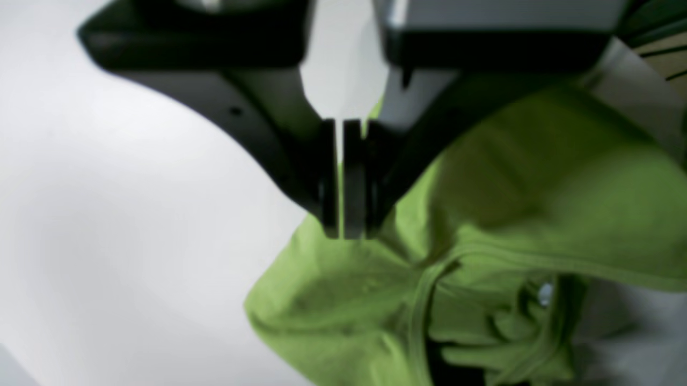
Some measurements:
pixel x=96, y=296/pixel x=184, y=116 farther from lens = Pixel x=96, y=296
range to pixel x=29, y=114 = 237 mm
pixel x=169, y=353 → pixel x=184, y=116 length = 212 mm
pixel x=41, y=188 observed depth = 249 mm
front-most of pixel x=516, y=309, pixel x=192, y=176 = Pixel x=516, y=309
pixel x=169, y=353 z distance from camera = 265 mm
